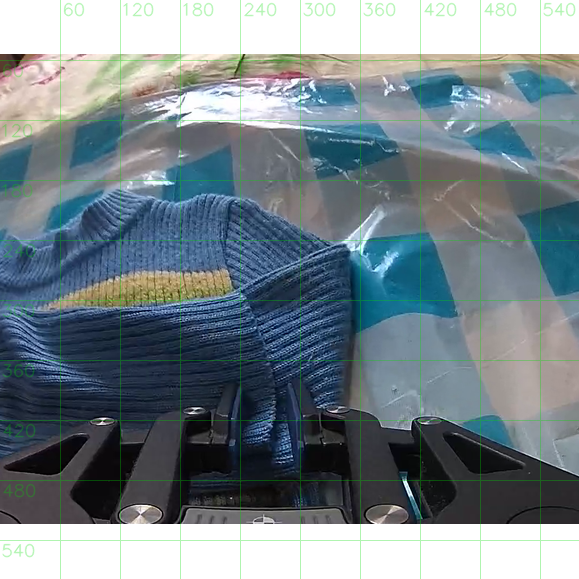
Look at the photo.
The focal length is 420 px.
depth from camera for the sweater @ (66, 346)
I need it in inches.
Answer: 6.7 inches.
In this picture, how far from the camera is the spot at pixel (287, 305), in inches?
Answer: 7.3 inches.
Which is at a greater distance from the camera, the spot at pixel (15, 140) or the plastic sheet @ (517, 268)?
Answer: The spot at pixel (15, 140).
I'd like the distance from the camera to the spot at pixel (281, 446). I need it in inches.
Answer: 4.9 inches.
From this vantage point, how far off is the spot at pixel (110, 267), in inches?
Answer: 9.0 inches.
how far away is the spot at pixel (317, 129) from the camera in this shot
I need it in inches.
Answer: 10.6 inches.
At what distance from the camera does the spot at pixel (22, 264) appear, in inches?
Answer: 10.0 inches.
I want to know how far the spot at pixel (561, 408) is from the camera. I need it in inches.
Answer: 5.7 inches.
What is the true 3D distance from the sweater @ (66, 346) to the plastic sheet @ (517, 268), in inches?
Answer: 8.7 inches.
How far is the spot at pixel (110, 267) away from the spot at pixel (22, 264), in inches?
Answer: 3.5 inches.
